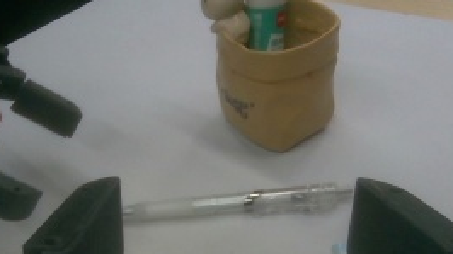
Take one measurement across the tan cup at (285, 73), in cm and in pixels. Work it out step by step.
True size ≈ 7.4 cm
Edges: (217, 70), (332, 76)
Size in the image = sqrt((332 - 217)^2 + (76 - 70)^2) = 115 px
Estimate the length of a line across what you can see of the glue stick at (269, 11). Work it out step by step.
True size ≈ 2.4 cm
Edges: (247, 11), (285, 11)
Size in the image = 285 - 247 = 38 px
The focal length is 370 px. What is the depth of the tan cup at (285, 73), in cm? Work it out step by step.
Depth = focal length * true size / size in the image = 370 * 7.4 / 115 = 23.8 cm
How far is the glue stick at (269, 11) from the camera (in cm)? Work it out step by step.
Depth = focal length * true size / size in the image = 370 * 2.4 / 38 = 23.4 cm
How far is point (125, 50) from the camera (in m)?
0.407
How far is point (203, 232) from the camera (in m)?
0.223
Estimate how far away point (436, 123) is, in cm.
25.3
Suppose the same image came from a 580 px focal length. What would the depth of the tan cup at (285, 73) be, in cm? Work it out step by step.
Depth = focal length * true size / size in the image = 580 * 7.4 / 115 = 37.3 cm
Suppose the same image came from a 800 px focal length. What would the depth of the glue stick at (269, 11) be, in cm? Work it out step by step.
Depth = focal length * true size / size in the image = 800 * 2.4 / 38 = 50.5 cm
